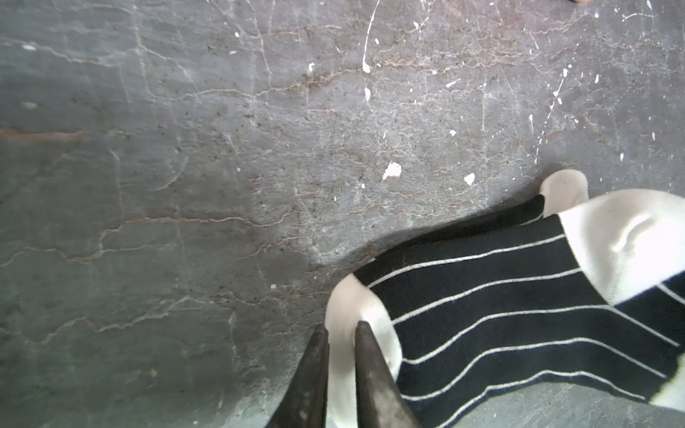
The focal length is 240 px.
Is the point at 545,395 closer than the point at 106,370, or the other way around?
the point at 106,370

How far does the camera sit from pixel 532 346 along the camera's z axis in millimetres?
129

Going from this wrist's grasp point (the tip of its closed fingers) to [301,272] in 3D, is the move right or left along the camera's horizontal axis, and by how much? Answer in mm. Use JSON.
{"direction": "left", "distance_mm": 19}

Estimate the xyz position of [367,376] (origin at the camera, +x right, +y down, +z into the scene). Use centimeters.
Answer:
(0.7, 4.5, 6.7)

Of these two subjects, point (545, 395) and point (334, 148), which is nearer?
point (334, 148)

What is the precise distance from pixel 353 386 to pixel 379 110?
0.372 ft

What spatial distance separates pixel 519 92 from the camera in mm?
156

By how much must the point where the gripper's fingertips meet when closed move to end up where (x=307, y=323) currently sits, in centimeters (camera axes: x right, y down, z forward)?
(-1.6, 0.2, 1.6)

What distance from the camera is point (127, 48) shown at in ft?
0.30

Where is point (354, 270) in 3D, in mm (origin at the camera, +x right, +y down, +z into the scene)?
(6, 31, 119)

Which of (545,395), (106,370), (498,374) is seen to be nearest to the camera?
(106,370)

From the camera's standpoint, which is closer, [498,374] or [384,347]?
[384,347]

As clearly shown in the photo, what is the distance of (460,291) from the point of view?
0.396 feet

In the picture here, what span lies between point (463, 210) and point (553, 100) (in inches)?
4.15

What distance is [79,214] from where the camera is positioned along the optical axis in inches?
3.41

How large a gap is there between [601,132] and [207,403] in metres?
0.30

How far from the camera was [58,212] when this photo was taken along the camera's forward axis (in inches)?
3.34

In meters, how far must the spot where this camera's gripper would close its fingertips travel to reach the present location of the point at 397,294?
0.03

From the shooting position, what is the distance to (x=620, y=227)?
11.6 cm

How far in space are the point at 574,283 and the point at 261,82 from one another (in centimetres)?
18.5

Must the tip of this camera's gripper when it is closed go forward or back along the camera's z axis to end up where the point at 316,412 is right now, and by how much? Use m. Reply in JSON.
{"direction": "back", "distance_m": 0.036}

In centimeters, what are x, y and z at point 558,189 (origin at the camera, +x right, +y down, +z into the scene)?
(13.9, -0.9, 15.3)

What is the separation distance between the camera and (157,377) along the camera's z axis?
94 mm

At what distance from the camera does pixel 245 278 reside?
4.08 inches

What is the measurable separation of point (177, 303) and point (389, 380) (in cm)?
8.5

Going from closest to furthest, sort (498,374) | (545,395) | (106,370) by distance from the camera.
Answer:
(106,370)
(498,374)
(545,395)

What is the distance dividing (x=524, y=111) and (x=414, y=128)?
0.09 metres
